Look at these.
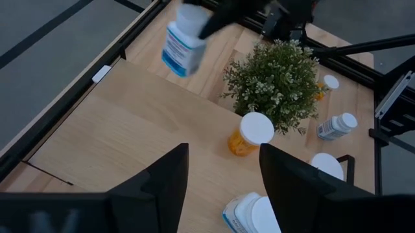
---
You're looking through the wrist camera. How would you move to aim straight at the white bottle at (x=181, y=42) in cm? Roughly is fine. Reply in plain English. Move the gripper 4 centimetres left and 6 centimetres up.
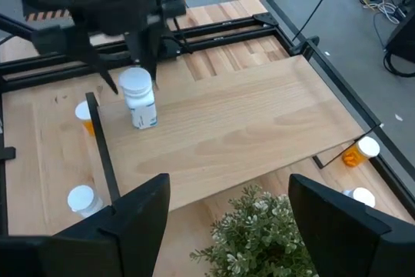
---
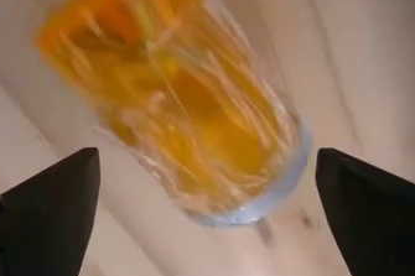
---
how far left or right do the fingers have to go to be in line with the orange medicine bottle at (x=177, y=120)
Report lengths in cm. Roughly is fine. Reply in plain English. Approximately 1 centimetre left.
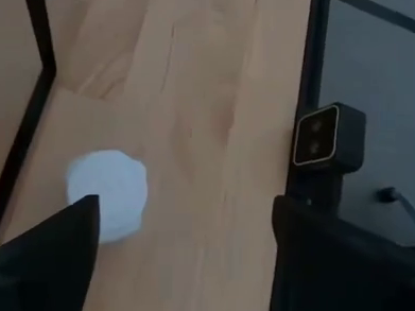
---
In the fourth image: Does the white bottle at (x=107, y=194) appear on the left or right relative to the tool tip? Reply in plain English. My answer: left.
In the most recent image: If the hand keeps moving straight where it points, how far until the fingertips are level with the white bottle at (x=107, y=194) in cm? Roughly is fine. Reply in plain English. Looks like 6 centimetres.
